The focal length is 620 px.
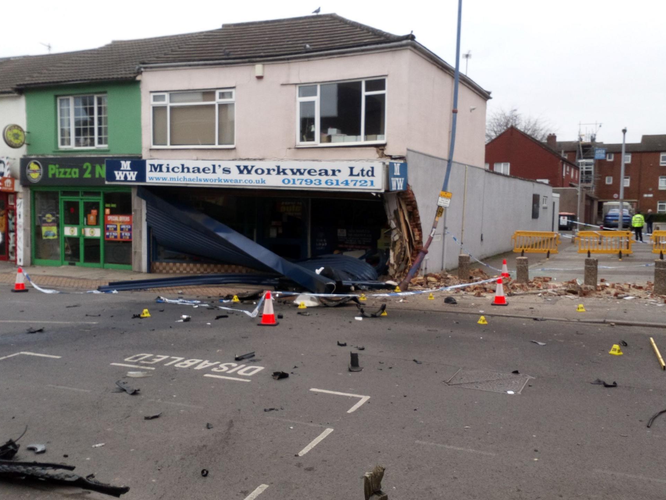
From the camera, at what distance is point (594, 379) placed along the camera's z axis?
23.6ft

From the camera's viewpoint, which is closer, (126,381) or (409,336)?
(126,381)

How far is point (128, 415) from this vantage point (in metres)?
6.02

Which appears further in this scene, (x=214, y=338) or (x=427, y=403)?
(x=214, y=338)

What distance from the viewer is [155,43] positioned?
69.8 ft

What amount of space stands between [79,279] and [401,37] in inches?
434

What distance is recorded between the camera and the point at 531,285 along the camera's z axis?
14.6m

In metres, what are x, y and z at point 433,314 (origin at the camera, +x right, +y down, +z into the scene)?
(1.92, 1.23, 11.73)

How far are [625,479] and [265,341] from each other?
5726mm

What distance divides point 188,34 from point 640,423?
19851 millimetres

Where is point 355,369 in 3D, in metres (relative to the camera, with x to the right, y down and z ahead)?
(0.28, 1.48, 7.63)

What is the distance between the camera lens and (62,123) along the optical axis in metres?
19.9

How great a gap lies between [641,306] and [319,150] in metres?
8.35

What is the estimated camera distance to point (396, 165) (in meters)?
14.6

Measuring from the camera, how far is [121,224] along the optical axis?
19104 millimetres

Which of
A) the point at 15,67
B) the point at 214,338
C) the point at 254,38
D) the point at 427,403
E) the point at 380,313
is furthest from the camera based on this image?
the point at 15,67

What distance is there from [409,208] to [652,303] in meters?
5.95

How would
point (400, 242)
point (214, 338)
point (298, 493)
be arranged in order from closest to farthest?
point (298, 493) → point (214, 338) → point (400, 242)

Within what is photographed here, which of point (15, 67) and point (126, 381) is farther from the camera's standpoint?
point (15, 67)

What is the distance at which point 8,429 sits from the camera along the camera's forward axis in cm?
569

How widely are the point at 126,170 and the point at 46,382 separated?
11.2 meters

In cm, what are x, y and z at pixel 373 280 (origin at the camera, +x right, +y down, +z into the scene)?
(99, 74, 1490)

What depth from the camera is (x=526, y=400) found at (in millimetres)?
6431
